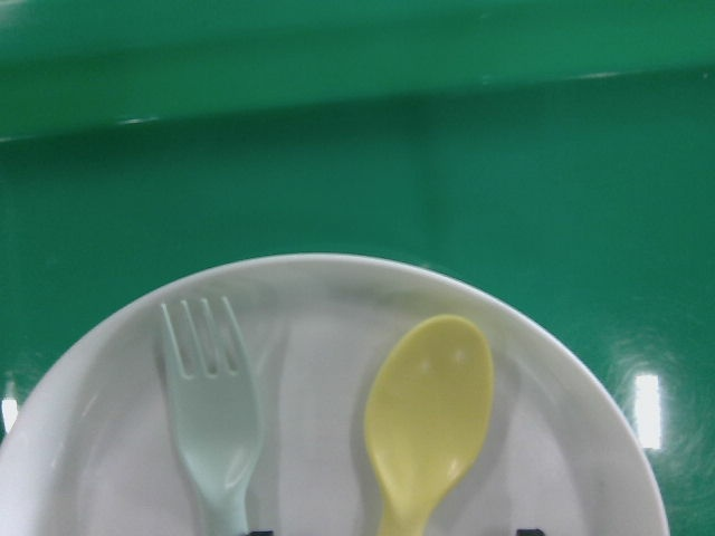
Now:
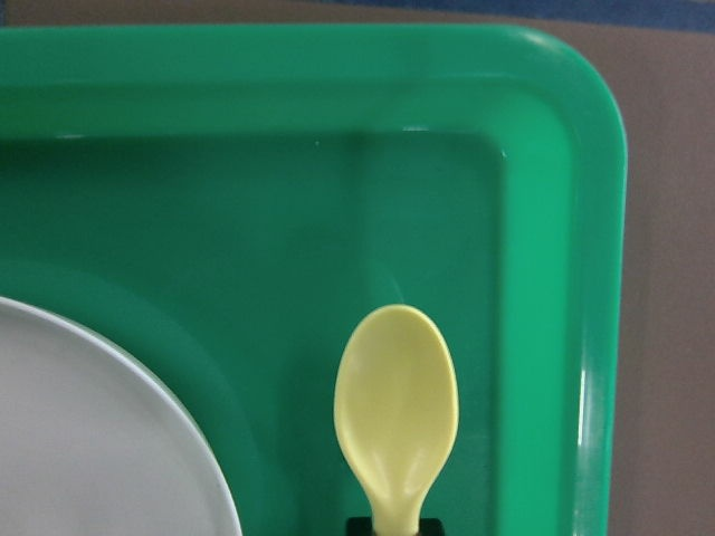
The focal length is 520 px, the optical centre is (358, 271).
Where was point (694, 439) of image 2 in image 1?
out of view
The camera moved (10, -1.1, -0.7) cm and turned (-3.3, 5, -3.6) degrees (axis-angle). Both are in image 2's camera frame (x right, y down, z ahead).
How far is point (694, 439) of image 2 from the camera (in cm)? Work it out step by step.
Same point in image 1: out of view, so can't triangulate
Estimated depth ≈ 18.8 cm
